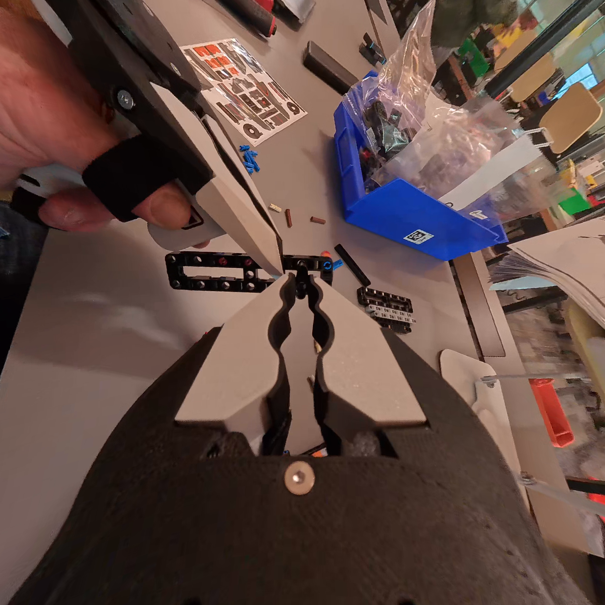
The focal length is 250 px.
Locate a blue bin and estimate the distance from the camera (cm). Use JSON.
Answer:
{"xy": [419, 212], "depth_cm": 35.8}

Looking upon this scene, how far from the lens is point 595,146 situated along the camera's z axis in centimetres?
213.8

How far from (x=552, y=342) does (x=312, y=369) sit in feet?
12.962

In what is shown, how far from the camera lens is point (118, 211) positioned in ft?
0.395

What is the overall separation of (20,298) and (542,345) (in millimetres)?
3820

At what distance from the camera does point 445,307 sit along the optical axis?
0.452 m

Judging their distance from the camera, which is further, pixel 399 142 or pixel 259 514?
pixel 399 142

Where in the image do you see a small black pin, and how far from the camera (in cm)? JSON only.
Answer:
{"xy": [301, 285], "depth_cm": 15.0}

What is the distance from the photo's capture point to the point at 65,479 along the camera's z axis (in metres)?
0.151

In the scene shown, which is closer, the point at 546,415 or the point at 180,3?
the point at 180,3

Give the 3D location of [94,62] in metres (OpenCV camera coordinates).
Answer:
(-0.073, -0.084, 0.089)

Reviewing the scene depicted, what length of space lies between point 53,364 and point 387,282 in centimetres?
37.3

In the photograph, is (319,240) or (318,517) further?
(319,240)

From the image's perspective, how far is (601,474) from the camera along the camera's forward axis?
242.9 cm

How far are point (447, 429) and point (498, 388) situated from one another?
50.0 centimetres

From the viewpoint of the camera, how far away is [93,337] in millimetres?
181

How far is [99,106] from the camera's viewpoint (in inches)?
4.43

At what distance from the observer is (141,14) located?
0.119 metres

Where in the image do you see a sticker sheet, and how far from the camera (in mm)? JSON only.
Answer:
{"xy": [244, 88], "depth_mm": 365}

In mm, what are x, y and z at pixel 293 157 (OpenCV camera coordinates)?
(-13, -213, 372)
